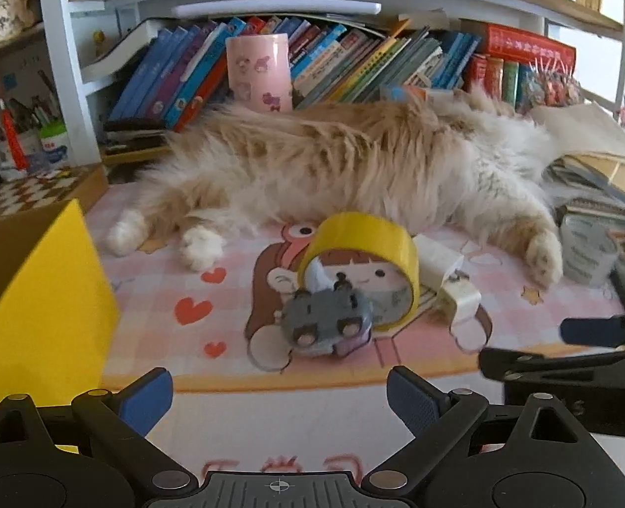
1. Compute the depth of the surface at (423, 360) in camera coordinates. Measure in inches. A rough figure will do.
Roughly 10 inches.
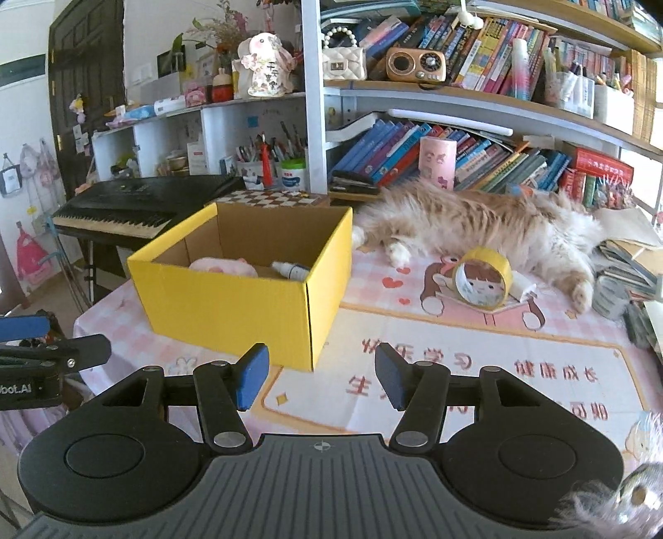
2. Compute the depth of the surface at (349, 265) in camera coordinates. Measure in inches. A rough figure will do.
Roughly 19 inches.
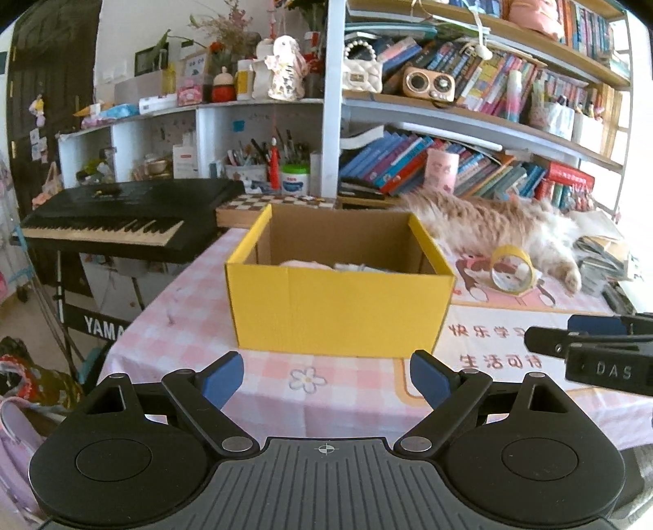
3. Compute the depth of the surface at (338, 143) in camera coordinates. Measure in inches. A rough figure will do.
Roughly 28 inches.
